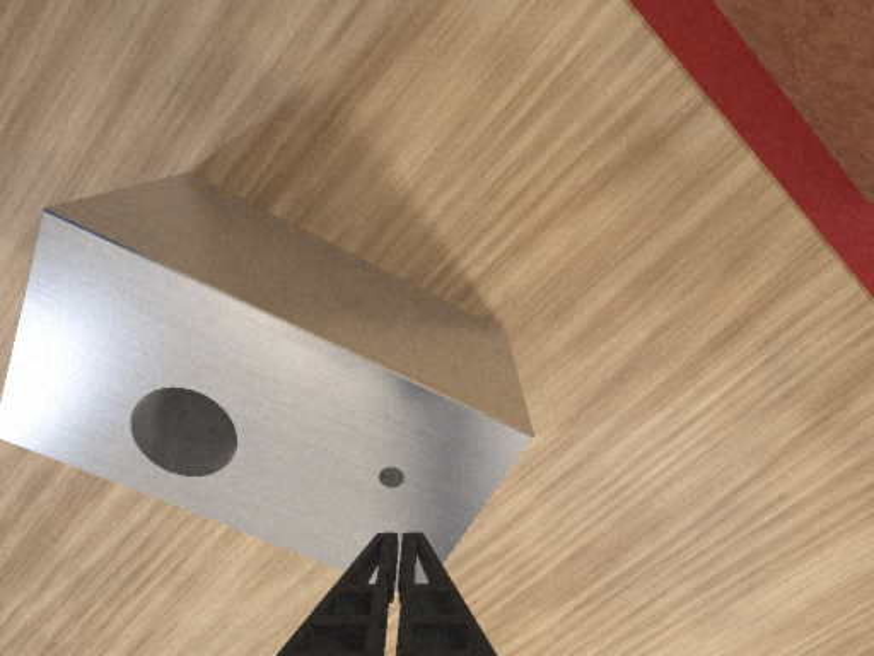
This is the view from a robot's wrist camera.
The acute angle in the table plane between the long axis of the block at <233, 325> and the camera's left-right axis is 28 deg.
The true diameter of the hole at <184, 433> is 1 in.
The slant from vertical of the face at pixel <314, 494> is 90 deg.
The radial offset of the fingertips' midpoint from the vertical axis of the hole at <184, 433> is 2 in.
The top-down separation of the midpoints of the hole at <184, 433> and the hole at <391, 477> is 2 in.
